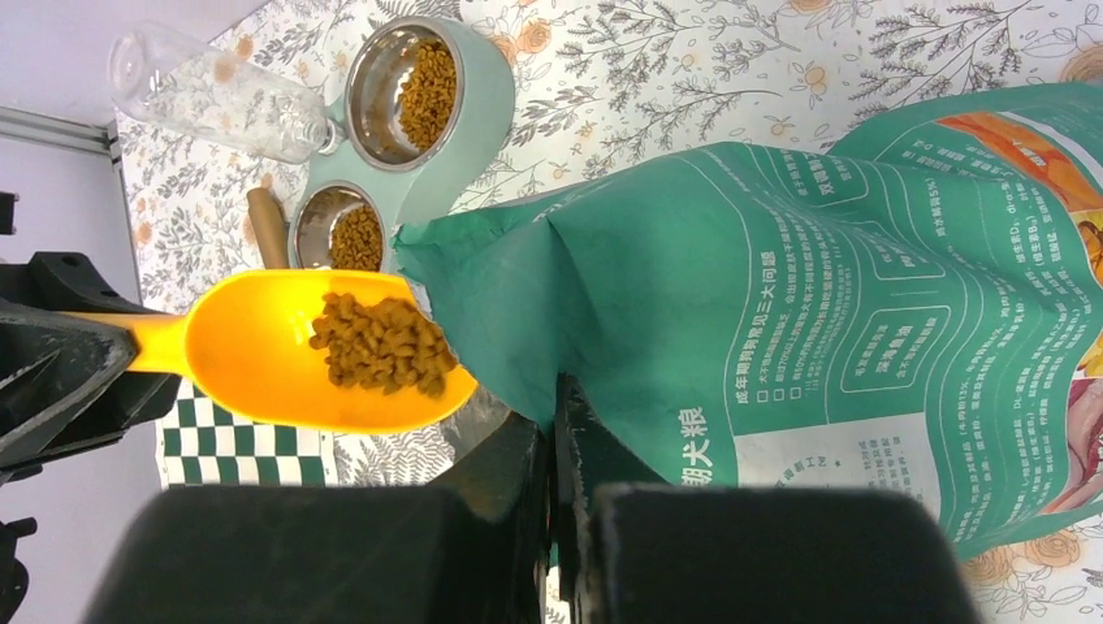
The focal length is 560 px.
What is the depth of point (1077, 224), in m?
0.193
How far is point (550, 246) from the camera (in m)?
0.142
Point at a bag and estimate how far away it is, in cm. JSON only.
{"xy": [817, 317], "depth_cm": 16.3}
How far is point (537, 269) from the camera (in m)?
0.137
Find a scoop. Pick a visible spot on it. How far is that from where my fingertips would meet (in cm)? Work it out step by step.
Where the fingertips would meet: pixel (553, 388), depth ≈ 14.9 cm
Scoop: pixel (236, 347), depth ≈ 21.7 cm
Ahead = object depth - fingertip depth = 21.7 - 14.9 = 6.8 cm
Right of the fingertips ≈ -12.4 cm
Down from the fingertips ≈ -0.7 cm
Distance = √(ahead² + right² + down²) = √(6.8² + (-12.4)² + (-0.7)²) = 14.2 cm
